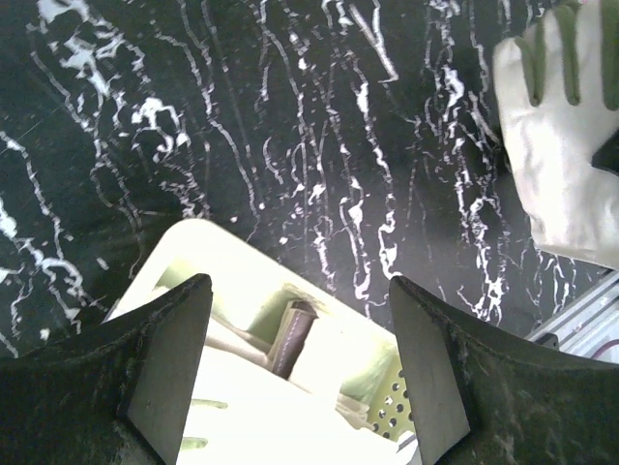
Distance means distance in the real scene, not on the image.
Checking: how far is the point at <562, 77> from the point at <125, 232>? approx. 41.4cm
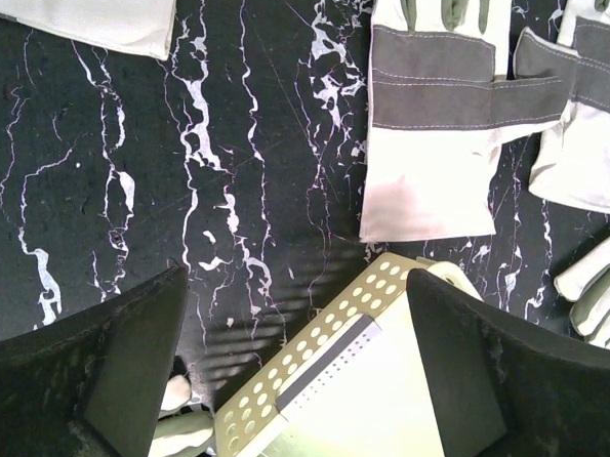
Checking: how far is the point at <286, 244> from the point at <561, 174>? approx. 27.2cm
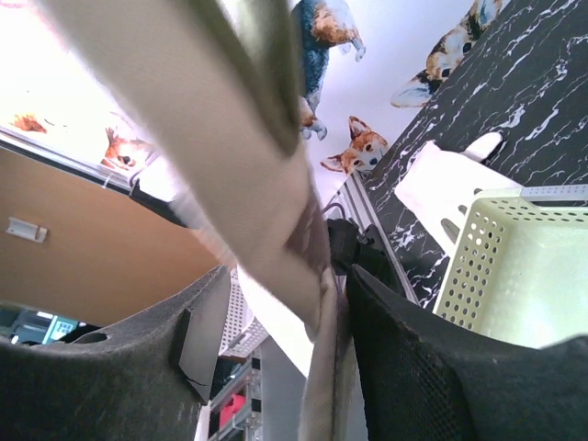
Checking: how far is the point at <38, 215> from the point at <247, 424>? approx. 85.7cm
